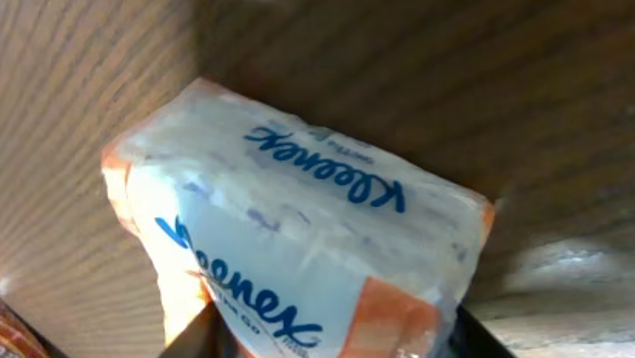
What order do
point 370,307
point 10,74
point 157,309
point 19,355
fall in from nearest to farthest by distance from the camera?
1. point 370,307
2. point 10,74
3. point 157,309
4. point 19,355

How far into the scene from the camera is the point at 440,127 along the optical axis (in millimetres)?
74

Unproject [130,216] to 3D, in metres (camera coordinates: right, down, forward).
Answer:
(-0.032, 0.006, 0.085)

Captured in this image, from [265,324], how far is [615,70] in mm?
57

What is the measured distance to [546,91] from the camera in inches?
2.49

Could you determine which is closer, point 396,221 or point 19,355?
point 396,221

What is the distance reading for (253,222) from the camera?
0.235 ft

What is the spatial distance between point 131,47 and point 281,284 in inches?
2.23

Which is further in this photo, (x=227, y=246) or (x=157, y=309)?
(x=157, y=309)

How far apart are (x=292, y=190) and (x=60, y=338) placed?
0.730 ft

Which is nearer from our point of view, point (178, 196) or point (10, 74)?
point (178, 196)

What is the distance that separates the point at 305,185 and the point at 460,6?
33 mm

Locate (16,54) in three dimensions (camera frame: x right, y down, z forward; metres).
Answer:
(-0.072, -0.030, 0.117)

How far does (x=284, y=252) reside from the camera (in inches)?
2.76

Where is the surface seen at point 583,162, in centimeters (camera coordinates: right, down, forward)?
(3.6, -0.2, 6.7)

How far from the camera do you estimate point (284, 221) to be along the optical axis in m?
0.071

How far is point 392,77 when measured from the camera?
7.3 centimetres

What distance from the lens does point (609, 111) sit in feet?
0.200

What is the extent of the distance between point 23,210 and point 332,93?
0.141m

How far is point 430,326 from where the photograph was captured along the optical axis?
0.069 m

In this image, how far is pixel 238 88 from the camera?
0.291ft

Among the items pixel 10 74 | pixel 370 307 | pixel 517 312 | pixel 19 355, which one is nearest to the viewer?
pixel 370 307

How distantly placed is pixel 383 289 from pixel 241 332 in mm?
25
